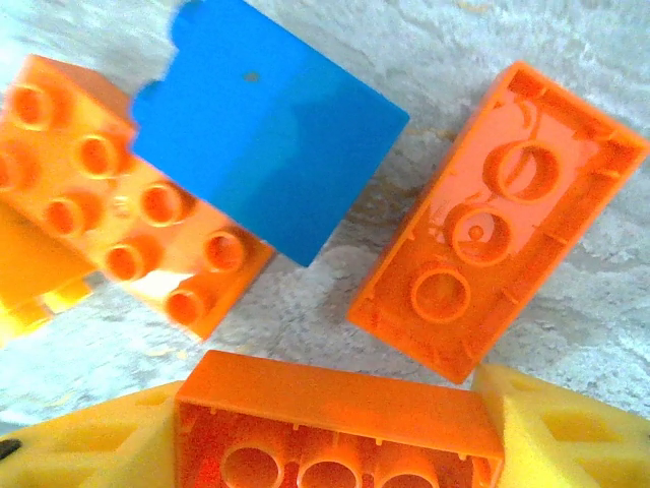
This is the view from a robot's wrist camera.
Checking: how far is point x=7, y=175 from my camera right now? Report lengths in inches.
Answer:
3.3
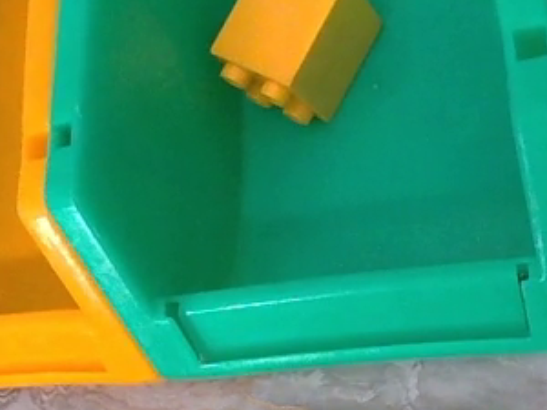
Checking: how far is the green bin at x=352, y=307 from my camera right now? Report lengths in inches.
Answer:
6.9
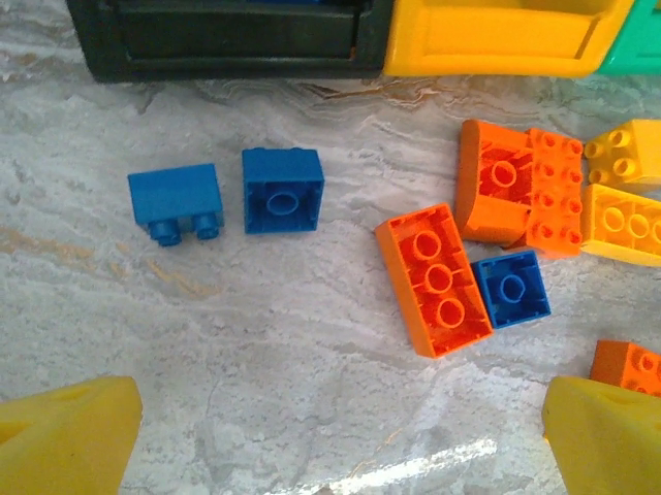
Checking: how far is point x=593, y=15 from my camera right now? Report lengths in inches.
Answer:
7.7
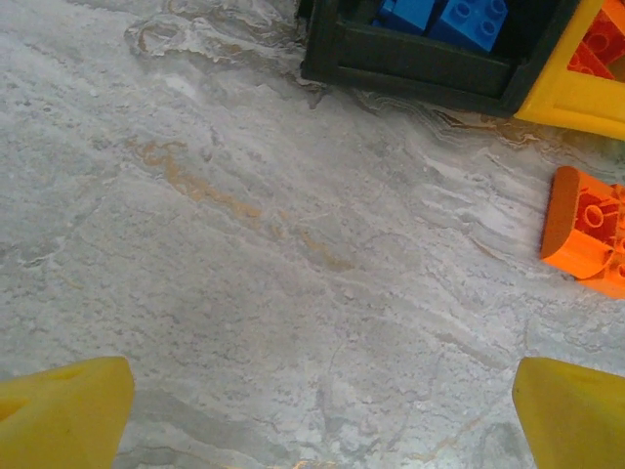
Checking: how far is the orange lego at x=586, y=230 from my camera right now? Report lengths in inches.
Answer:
8.6
